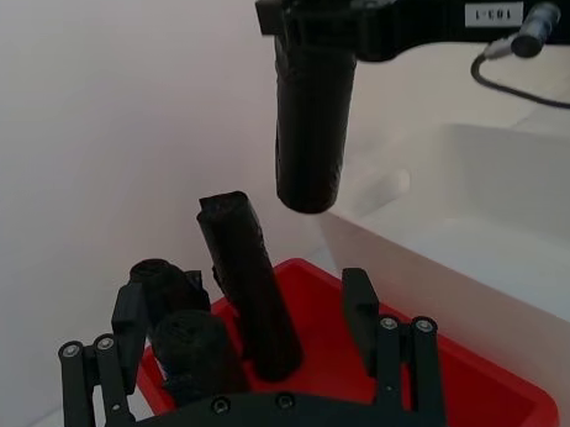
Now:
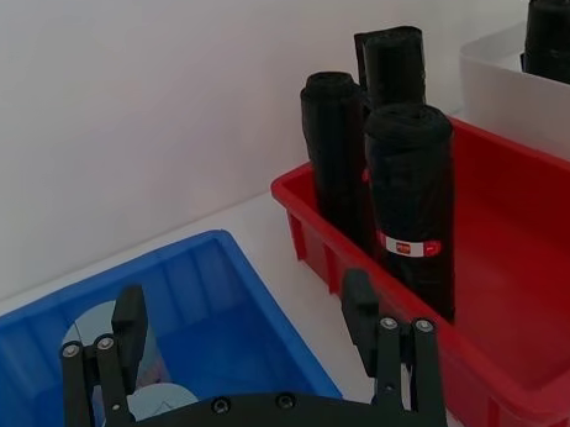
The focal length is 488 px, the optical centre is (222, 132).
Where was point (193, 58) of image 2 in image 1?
[52, 239]
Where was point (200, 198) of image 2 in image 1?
hidden
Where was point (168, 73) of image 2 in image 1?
[28, 259]
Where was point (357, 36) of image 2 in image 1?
[201, 200]
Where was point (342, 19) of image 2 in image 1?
[202, 173]
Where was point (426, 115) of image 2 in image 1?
[199, 328]
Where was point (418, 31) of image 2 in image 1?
[245, 197]
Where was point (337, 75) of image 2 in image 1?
[158, 265]
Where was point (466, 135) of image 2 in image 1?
[323, 280]
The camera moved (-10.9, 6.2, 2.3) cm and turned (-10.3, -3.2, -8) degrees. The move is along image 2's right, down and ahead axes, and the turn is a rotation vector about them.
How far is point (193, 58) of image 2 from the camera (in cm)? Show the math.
Same point in image 1: (52, 239)
Lens distortion: small
Without the rotation = (52, 239) rotated by (10.3, 3.2, 8) degrees = (78, 127)
Shift in x = 78 − 193 = -115 px
Pixels from centre = 78 − 222 = -144 px
Depth = (focal length × move right − pixels from centre × move ahead) / shift = (488 × (-10.9) − (-144) × 2.3) / (-115) = (-5319.2 − (-331.2)) / (-115) = -4988 / (-115) = 43.4 cm
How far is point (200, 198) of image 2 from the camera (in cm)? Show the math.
Same point in image 1: hidden, so can't triangulate
Depth by eye ≈ 48.5 cm
